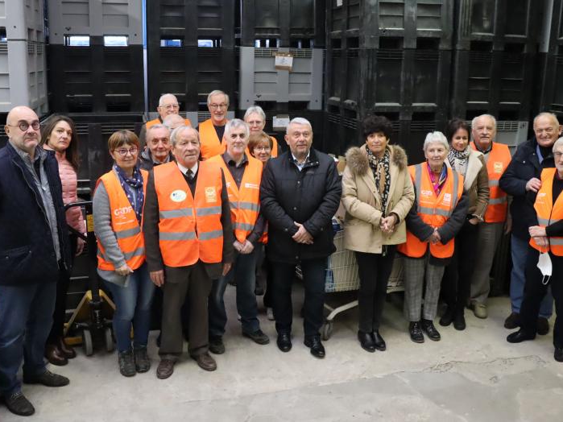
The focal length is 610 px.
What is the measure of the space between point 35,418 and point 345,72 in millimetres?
4776

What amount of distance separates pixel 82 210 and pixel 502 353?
378 centimetres

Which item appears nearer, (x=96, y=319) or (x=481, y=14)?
(x=96, y=319)

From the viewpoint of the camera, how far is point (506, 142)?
697 centimetres

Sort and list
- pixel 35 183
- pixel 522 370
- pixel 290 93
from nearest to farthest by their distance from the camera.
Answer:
pixel 35 183, pixel 522 370, pixel 290 93

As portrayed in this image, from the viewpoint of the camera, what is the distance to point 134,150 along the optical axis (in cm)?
455

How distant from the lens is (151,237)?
4486 millimetres

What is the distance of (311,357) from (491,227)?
2.18 m

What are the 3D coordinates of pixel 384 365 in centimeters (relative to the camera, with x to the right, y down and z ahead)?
(85, 127, 500)

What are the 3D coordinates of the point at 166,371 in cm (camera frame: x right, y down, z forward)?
(-90, 126, 477)

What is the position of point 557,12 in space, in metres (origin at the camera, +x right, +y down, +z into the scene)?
(3.08, -2.21, 6.70)

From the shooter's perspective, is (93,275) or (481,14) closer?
(93,275)

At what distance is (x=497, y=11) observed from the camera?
21.5 feet

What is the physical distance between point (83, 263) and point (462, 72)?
4369mm

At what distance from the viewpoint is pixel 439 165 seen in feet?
16.9

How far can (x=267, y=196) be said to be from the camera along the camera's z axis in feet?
16.1

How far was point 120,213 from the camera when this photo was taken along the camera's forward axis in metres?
4.48

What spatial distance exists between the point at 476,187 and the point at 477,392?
6.22 feet

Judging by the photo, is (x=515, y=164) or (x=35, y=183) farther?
(x=515, y=164)

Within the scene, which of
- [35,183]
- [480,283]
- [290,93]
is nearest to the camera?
[35,183]

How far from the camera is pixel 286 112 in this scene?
7.56 metres

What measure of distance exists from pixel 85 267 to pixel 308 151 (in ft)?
7.33

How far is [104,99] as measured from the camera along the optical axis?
7080mm
